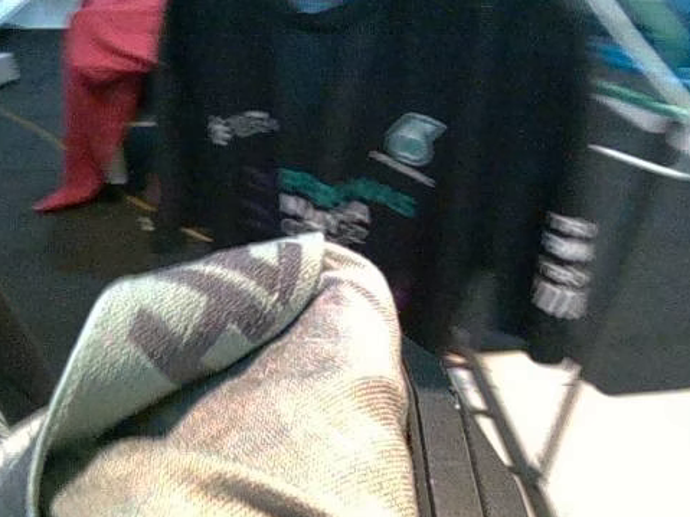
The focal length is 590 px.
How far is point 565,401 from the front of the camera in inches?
28.26

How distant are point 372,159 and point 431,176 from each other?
0.057 metres

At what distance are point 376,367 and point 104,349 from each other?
0.110 feet

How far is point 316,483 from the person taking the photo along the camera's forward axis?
0.063 m

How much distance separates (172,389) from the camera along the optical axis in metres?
0.072

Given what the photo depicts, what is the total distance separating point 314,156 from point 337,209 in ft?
0.182

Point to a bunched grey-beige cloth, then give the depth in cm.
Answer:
[225,439], 6.9 cm

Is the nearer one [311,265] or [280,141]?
[311,265]

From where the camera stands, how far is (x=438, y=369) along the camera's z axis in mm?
94

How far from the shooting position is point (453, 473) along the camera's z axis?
7.4 centimetres

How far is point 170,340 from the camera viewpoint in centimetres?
7.0

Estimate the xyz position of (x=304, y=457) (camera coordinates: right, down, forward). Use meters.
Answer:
(-0.005, 0.023, 0.066)

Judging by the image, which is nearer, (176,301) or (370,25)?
(176,301)

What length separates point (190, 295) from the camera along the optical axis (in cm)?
7.4

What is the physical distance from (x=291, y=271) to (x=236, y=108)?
51.5 cm

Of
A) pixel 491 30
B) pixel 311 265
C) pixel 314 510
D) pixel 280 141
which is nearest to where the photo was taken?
pixel 314 510

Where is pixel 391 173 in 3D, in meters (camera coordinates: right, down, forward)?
(0.041, -0.076, 0.523)

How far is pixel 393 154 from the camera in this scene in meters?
0.514
